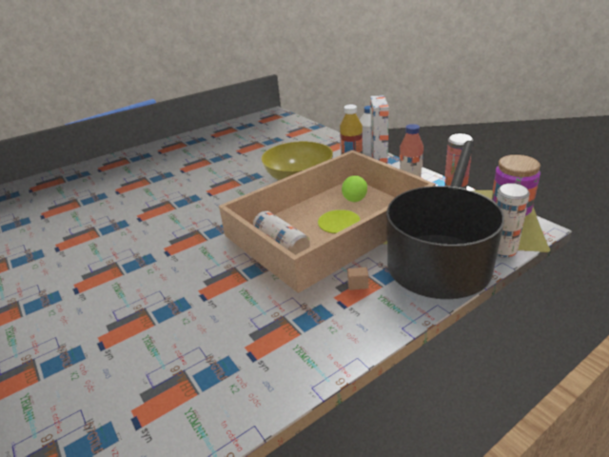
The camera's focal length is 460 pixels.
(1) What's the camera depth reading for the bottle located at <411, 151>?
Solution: Maybe 103.1cm.
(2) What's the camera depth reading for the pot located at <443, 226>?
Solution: Maybe 91.3cm.
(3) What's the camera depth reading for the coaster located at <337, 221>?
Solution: Maybe 99.8cm.
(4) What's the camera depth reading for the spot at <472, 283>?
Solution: Maybe 75.9cm.
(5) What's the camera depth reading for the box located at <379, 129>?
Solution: Maybe 112.3cm.
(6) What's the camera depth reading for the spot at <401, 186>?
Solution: Maybe 104.0cm.
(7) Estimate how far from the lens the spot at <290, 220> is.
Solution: Looks like 102.5cm.
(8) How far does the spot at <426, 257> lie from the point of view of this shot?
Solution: It's roughly 73.7cm from the lens.
